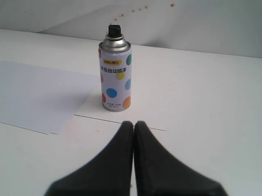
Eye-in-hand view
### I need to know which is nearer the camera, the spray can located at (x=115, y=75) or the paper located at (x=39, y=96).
the spray can

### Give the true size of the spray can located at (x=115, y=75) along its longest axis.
approximately 6.6 in

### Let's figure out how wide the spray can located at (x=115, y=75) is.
approximately 2.3 in

